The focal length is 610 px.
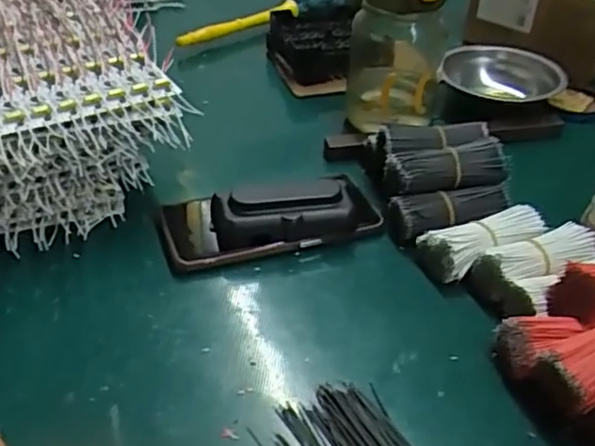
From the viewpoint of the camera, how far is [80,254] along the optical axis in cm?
44.4

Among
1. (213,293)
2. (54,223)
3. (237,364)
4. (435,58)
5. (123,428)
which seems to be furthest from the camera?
(435,58)

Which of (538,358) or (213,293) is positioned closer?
(538,358)

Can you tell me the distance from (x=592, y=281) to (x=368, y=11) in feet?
0.999

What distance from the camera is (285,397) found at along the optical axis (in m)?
0.355

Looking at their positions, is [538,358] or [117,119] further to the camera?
[117,119]

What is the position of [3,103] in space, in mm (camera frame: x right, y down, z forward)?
(-208, -85, 432)

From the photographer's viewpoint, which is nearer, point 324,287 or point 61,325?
point 61,325

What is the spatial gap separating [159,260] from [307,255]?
0.108 m

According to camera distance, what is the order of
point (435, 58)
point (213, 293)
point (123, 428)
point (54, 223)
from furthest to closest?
point (435, 58)
point (54, 223)
point (213, 293)
point (123, 428)

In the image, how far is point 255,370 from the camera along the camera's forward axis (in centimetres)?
36.9

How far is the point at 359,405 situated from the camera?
34.6 centimetres

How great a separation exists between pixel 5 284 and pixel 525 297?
34.7 cm

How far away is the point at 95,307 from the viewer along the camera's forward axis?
406 millimetres

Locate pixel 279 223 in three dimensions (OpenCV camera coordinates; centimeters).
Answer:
(-1.3, 0.0, 44.3)

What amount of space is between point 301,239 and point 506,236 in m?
0.146

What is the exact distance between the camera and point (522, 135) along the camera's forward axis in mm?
578

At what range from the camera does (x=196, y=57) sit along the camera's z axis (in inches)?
29.71

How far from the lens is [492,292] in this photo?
0.415 metres

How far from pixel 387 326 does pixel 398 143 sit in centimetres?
15.7

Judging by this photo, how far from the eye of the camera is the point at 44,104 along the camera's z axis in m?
0.431

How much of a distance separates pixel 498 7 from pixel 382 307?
45.1 cm

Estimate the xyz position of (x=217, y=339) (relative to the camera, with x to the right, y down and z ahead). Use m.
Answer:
(-0.050, 0.073, 0.384)
